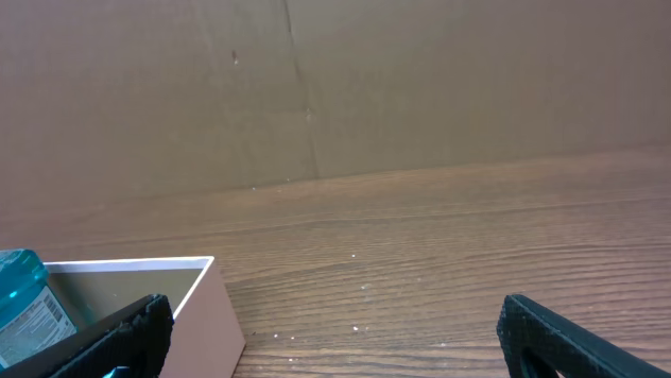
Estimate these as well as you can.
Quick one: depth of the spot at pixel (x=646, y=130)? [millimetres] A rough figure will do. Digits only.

561

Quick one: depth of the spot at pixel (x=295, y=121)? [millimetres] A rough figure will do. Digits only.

597

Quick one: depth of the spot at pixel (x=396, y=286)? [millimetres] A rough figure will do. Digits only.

368

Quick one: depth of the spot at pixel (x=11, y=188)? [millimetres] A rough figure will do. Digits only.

701

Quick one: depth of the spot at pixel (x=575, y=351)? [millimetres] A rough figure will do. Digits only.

66

